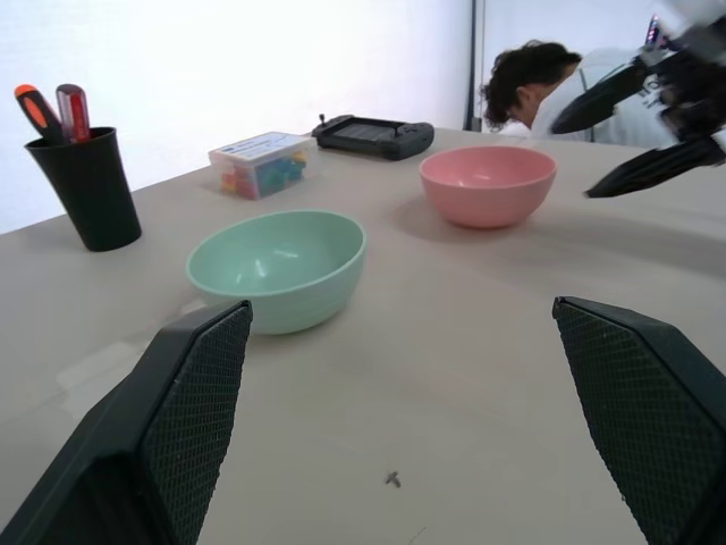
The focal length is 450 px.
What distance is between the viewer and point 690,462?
0.203ft

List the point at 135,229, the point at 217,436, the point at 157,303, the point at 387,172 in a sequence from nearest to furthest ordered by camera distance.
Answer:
the point at 217,436 < the point at 157,303 < the point at 135,229 < the point at 387,172

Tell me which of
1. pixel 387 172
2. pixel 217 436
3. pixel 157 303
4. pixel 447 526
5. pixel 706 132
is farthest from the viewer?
pixel 387 172

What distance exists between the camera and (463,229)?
17.15 inches

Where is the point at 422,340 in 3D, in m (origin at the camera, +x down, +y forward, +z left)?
(0.044, 0.297, -0.040)

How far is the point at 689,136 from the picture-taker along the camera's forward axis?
1.009 ft

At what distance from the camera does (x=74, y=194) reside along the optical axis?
45.1cm

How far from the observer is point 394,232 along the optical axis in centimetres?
44.9

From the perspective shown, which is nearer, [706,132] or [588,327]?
[588,327]

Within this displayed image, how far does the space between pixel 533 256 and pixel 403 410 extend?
0.200 m

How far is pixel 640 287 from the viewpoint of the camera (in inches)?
12.57

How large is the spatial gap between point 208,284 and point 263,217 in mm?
83

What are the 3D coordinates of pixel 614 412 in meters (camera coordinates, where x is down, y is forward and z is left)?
(0.025, 0.080, -0.046)

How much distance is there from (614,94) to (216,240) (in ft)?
1.062

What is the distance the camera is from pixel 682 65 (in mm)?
292

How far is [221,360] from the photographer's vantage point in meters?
0.083

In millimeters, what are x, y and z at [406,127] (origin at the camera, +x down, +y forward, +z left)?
(-225, 683, -69)

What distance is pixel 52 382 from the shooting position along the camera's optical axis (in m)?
0.306

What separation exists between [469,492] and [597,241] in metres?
0.273

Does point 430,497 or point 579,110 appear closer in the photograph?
point 430,497

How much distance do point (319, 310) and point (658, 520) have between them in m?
0.254

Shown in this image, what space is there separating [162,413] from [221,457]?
2.5 cm

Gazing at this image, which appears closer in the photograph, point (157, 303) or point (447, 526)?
point (447, 526)
